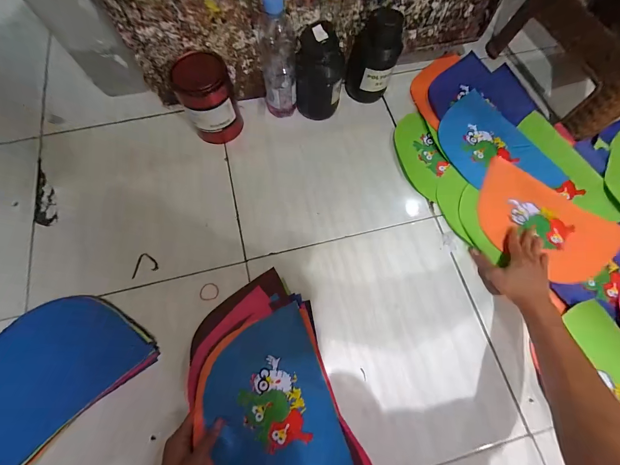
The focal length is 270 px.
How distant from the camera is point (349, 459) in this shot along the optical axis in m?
0.409

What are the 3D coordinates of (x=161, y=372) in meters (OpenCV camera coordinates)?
(-0.254, 0.241, 0.465)

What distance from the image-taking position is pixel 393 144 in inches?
24.47

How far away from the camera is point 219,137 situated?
603mm

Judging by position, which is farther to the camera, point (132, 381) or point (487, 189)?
point (487, 189)

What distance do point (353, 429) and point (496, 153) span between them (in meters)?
0.649

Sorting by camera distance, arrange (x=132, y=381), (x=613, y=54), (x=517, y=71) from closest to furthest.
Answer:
(x=132, y=381) < (x=613, y=54) < (x=517, y=71)

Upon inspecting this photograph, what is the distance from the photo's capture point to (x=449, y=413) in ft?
1.480

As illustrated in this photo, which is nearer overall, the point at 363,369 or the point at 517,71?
the point at 363,369

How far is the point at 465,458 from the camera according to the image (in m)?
0.430

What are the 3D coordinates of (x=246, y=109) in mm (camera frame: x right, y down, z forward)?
(-153, -297, 656)

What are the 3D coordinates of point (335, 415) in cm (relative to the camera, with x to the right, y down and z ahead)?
(4.0, 29.3, 43.3)

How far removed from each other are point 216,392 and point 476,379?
0.442 metres

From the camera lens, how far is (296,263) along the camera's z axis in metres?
0.531

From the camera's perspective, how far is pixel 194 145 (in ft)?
1.975

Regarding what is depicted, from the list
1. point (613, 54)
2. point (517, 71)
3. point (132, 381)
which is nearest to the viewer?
point (132, 381)

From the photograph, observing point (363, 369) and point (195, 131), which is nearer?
point (363, 369)

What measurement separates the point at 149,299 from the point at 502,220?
0.722 meters

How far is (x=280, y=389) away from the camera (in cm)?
45.4

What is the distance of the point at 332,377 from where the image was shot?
17.97 inches

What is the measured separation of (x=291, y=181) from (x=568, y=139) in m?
0.656

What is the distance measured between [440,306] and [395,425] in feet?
0.716

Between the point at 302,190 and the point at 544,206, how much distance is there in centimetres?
51.8
